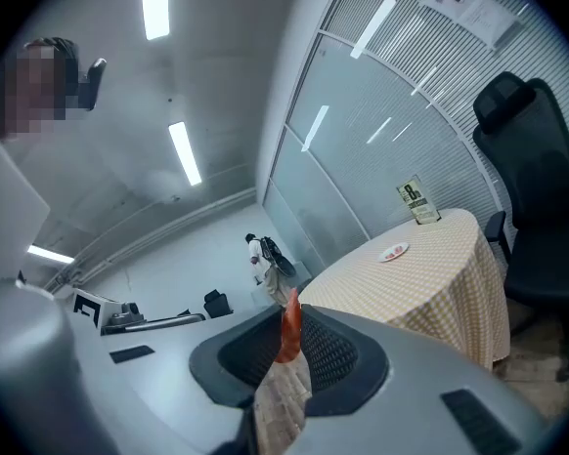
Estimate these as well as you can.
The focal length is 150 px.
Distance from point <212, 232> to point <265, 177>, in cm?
182.5 cm.
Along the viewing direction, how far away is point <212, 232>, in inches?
131.5 in.
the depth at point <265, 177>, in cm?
274.3 cm.
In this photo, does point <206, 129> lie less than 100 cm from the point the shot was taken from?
No.
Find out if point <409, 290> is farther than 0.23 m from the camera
Yes.
